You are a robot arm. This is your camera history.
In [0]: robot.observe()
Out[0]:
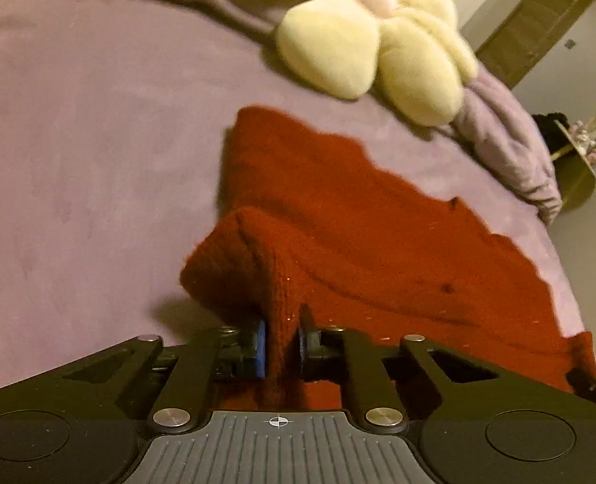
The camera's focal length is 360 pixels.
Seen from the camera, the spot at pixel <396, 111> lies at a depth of 21.6 inches.
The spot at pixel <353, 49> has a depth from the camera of 17.6 inches.
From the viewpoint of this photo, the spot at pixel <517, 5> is 85.7 inches away.
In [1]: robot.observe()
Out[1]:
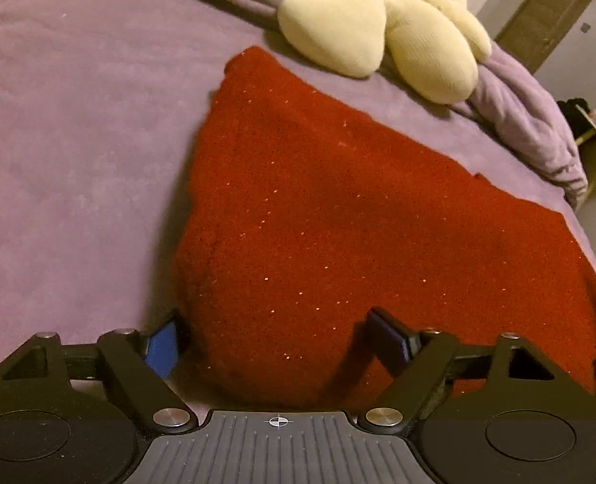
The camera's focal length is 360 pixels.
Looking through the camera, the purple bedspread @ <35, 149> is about 7.0 inches away.
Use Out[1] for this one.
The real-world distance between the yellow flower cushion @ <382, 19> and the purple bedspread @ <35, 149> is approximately 18.7 inches.
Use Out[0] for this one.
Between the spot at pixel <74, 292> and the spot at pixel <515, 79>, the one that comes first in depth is the spot at pixel <74, 292>.
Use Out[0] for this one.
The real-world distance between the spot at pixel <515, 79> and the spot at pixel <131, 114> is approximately 123.2 inches.
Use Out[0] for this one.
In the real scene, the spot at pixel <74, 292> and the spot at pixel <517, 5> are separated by 140.7 inches, point to point.
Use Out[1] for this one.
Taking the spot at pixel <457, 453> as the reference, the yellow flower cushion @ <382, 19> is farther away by 15.3 inches.
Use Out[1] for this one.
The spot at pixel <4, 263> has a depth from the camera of 5.4 inches.
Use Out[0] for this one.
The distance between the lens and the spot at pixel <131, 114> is 10.5 inches.
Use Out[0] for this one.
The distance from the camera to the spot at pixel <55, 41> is 10.1 inches.
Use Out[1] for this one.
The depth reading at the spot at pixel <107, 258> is 6.8 inches.
